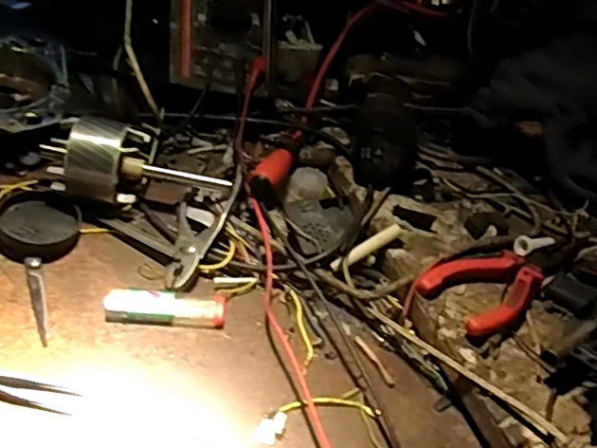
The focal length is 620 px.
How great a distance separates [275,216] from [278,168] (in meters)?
0.042

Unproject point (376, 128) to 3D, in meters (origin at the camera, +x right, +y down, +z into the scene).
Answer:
(0.063, -0.077, 0.518)

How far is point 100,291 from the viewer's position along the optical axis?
442mm

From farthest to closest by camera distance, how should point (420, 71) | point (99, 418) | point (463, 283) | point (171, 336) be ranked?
point (420, 71), point (463, 283), point (171, 336), point (99, 418)

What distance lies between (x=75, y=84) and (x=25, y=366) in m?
0.305

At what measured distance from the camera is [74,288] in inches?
17.22

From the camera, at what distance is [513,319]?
0.443 metres

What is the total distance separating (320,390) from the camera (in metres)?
0.416

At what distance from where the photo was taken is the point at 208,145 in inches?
23.10

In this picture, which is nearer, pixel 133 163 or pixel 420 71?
pixel 133 163

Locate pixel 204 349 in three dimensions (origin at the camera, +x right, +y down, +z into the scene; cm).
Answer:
(-6.5, 8.7, 42.5)

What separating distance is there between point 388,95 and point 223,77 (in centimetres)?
15.5

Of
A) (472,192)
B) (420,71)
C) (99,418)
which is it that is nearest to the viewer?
(99,418)

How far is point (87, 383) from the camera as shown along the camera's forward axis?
387 millimetres

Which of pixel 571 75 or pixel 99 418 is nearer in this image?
pixel 99 418

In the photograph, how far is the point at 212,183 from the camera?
51.0cm

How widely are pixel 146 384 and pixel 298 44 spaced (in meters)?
0.416

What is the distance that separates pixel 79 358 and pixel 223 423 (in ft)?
0.344

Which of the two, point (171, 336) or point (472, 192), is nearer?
point (171, 336)

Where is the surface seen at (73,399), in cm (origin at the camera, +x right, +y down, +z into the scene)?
(-14.3, 11.1, 38.3)

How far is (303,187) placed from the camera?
540 mm

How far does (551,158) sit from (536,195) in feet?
0.119

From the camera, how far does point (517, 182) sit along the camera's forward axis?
0.589 meters
